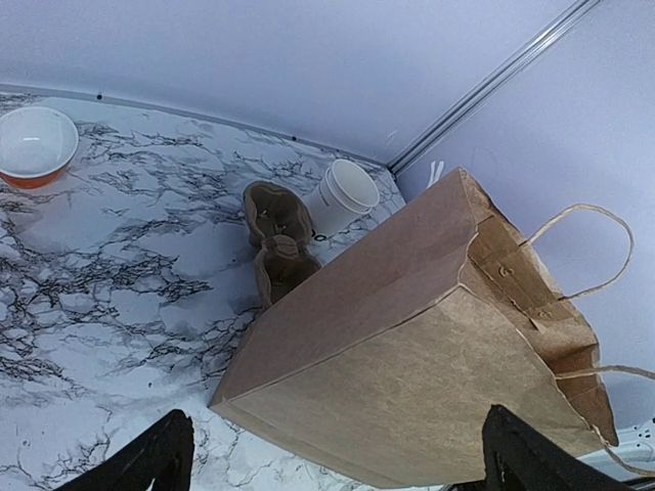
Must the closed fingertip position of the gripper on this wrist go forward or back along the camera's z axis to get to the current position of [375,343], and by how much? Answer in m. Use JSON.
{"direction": "forward", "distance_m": 0.074}

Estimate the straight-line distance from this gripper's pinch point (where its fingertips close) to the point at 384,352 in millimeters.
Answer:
81

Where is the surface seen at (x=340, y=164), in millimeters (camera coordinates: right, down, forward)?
(9, -128, 493)

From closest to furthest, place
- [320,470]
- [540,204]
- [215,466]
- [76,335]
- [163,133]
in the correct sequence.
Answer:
[76,335]
[215,466]
[320,470]
[163,133]
[540,204]

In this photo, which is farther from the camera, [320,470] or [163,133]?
[163,133]

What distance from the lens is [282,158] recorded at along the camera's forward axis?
63.8 cm

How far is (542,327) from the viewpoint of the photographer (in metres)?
0.29

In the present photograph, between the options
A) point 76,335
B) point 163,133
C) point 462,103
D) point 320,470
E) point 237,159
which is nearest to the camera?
point 76,335

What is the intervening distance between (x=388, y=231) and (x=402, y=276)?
61 millimetres

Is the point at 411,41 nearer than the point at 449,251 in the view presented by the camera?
No

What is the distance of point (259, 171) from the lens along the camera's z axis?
573mm

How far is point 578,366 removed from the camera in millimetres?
268

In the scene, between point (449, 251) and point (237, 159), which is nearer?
point (449, 251)

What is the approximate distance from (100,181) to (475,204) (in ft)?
1.40

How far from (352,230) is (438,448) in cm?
45.7

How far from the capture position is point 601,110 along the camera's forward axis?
55.9cm

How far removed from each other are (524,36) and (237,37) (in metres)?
0.65

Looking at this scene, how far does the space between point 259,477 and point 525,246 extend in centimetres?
34.4

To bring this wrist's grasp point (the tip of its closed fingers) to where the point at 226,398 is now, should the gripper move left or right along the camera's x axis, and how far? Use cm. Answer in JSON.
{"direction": "left", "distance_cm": 9.8}

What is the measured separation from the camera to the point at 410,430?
0.23 m

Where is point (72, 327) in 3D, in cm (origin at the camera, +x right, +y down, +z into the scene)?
(-26.2, 7.6, 27.2)

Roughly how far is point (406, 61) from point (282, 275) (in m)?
0.51

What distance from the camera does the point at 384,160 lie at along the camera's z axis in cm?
92.7

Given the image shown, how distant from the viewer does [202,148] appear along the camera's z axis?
51.4 centimetres

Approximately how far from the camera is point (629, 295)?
52.3 centimetres

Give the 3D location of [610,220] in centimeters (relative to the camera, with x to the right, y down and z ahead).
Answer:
(57.6, -6.6, 56.0)

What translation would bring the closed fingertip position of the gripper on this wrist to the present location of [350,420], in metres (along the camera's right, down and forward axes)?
(0.011, 0.072, 0.143)
